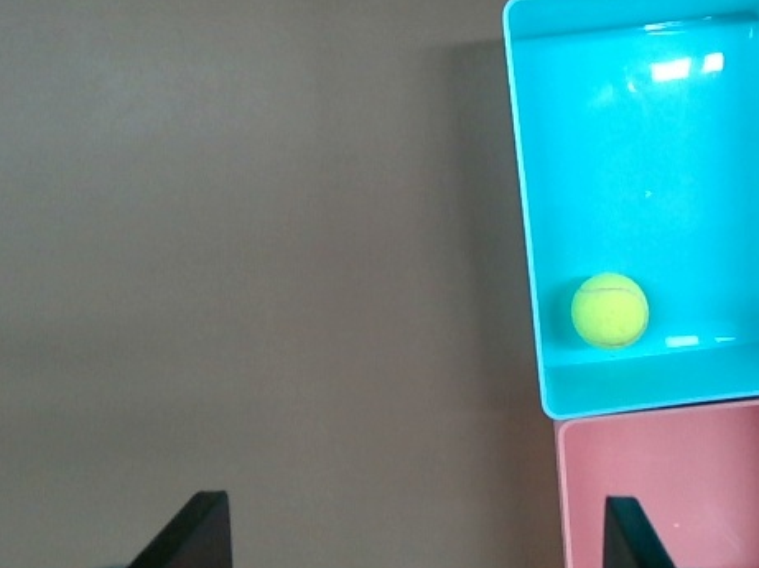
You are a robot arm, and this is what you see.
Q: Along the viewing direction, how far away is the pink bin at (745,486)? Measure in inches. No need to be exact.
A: 24in
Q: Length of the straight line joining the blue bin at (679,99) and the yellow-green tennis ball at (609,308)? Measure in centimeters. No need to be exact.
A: 20cm
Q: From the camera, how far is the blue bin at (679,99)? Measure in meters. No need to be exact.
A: 0.56m
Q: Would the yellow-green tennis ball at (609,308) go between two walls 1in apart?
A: no
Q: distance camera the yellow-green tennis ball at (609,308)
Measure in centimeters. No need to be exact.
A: 53cm
